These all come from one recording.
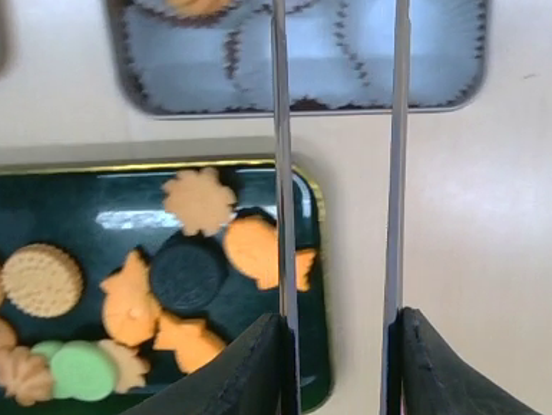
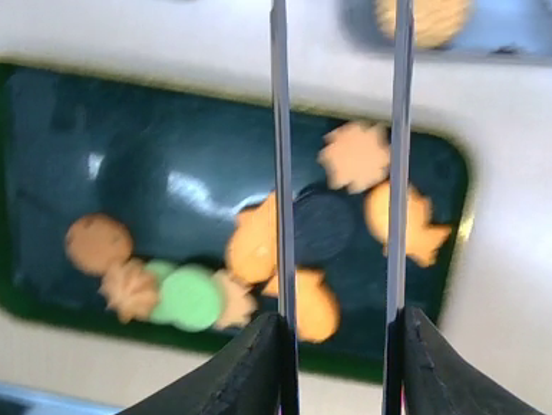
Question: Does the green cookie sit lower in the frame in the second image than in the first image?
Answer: no

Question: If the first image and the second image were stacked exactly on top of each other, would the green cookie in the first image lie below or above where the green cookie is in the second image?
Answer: below

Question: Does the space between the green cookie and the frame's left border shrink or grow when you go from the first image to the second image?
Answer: grow

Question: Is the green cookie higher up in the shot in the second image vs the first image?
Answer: yes

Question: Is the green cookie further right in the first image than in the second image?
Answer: no

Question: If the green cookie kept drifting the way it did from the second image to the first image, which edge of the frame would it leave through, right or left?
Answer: left

